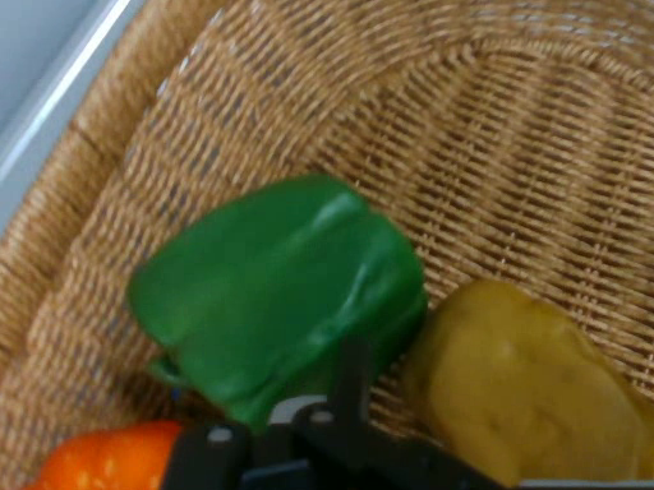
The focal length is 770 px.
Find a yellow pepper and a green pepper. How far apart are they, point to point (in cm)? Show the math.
Yellow pepper: at (506, 380), depth ≈ 22.0 cm
Green pepper: at (250, 299), depth ≈ 22.1 cm
Difference across the image ≈ 7.7 cm
Depth difference = 22.1 - 22.0 = 0.1 cm
Straight-line distance = √(difference across the image² + depth difference²) = √(7.7² + 0.1²) = 7.7 cm
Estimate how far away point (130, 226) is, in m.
0.264
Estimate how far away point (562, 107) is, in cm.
29.8
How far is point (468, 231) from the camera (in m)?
0.286
